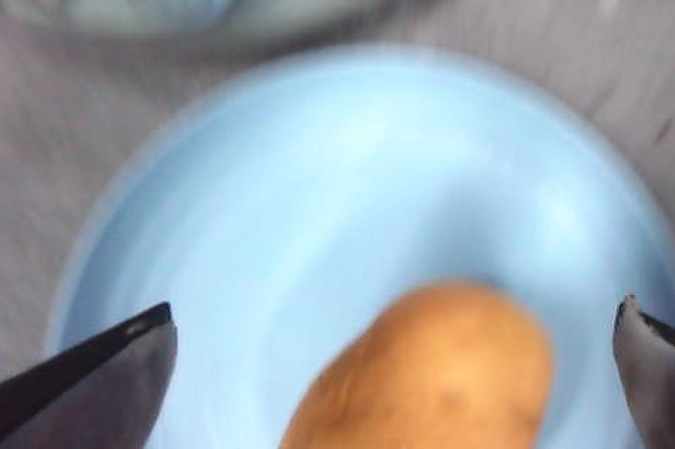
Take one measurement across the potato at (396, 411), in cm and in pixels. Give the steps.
Actual size ~ 6.5 cm
Opposite edges: (296, 411), (542, 411)
Size in the image = 542 - 296 = 246 px
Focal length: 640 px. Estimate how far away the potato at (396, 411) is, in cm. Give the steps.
Depth = focal length * actual size / size in the image = 640 * 6.5 / 246 = 16.9 cm
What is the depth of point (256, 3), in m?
0.203
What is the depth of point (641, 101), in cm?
24.1
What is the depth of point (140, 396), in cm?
11.3
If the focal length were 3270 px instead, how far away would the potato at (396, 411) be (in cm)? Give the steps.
Depth = focal length * actual size / size in the image = 3270 * 6.5 / 246 = 86.4 cm
